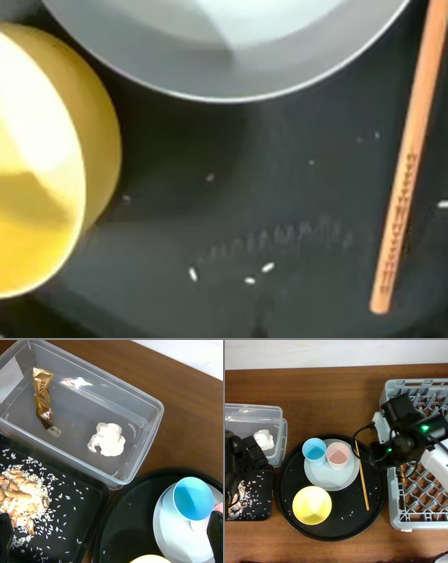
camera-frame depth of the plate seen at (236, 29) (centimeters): 28
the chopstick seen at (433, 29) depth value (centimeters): 24
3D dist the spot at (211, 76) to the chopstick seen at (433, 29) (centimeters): 9
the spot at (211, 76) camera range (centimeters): 28
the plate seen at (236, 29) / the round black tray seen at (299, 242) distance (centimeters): 9
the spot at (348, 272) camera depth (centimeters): 30
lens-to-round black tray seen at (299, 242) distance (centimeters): 30
